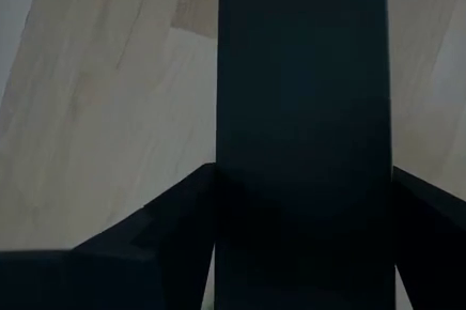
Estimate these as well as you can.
Which one, up or down in the camera frame, makes the tool point straight at the strip @ 303,86?
=> up
What's the camera depth reading for the strip @ 303,86?
=> 0.09 m
